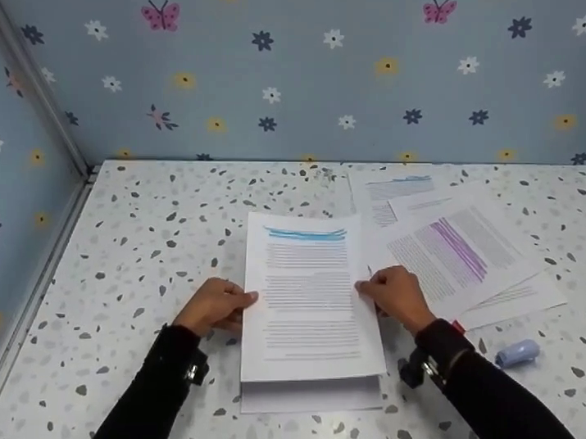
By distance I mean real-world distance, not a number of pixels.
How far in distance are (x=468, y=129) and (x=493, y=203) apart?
0.525 ft

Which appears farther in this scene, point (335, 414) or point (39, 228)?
point (39, 228)

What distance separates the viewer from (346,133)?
0.900m

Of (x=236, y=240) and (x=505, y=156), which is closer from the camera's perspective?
(x=236, y=240)

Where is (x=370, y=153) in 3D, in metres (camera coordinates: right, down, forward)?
(0.171, -0.145, 0.942)

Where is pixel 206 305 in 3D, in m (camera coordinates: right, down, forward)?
(-0.120, 0.119, 0.607)

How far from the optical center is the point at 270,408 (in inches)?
25.58

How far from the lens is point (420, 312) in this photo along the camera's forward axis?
23.80 inches

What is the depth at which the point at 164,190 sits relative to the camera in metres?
0.922

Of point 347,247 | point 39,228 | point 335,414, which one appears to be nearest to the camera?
point 335,414

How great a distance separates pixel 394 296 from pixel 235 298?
0.785 ft

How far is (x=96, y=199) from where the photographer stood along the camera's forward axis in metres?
0.918

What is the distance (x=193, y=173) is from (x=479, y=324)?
25.28 inches

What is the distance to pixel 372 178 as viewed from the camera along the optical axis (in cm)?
92.7

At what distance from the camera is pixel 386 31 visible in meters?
0.727

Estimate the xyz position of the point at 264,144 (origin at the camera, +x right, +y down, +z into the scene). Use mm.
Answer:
(-62, -163, 933)

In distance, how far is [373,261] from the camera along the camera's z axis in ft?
2.611

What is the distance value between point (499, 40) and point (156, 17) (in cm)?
58.8

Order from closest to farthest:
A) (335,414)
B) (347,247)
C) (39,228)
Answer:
(335,414), (347,247), (39,228)

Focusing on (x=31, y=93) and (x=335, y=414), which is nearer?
(x=335, y=414)

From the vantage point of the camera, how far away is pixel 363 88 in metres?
0.815

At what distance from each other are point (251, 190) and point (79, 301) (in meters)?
0.382

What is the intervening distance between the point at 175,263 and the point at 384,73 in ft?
1.726
